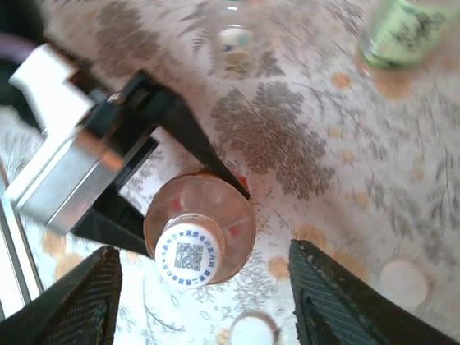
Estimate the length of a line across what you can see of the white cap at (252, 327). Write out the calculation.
Real span ≈ 4.2 cm
Endpoints: (231, 327), (277, 327)
Apparent span = 277 - 231 = 46 px
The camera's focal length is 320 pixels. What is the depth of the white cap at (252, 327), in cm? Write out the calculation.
Depth = focal length * real span / apparent span = 320 * 4.2 / 46 = 29.2 cm
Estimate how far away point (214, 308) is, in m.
0.299
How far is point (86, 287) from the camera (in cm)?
6.9
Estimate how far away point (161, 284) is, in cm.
31.2
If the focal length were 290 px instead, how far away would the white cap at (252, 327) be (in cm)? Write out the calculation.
Depth = focal length * real span / apparent span = 290 * 4.2 / 46 = 26.5 cm
